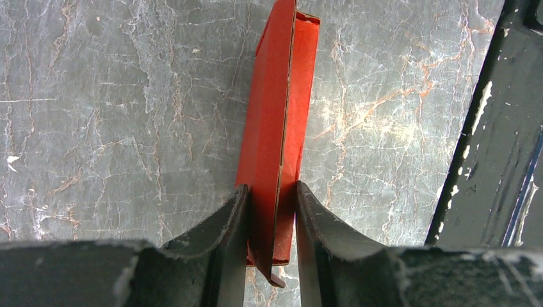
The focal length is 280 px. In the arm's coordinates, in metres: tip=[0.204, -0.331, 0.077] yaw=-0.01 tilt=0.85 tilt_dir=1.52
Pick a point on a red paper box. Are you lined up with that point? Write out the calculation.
Red paper box: pixel (274, 134)
Where the gripper would land if lowered vertically: (272, 188)
Error right in the picture ~ 0.001 m
Error up in the picture ~ 0.028 m
Picture right, in the arm's axes = (cos(yaw), sin(yaw)) = (cos(-0.01), sin(-0.01)) = (1.000, -0.010)
Picture up, in the arm's axes = (-sin(yaw), cos(yaw)) = (0.010, 1.000)
Move = error right * picture right + error up * picture up = 0.001 * (1.000, -0.010) + 0.028 * (0.010, 1.000) = (0.001, 0.028) m
New position = tip + move = (0.204, -0.331) + (0.001, 0.028) = (0.205, -0.303) m
Distance to move = sqrt(0.001**2 + 0.028**2) = 0.028 m
Lined up (within 0.02 m)? 0.028 >= 0.02, so no
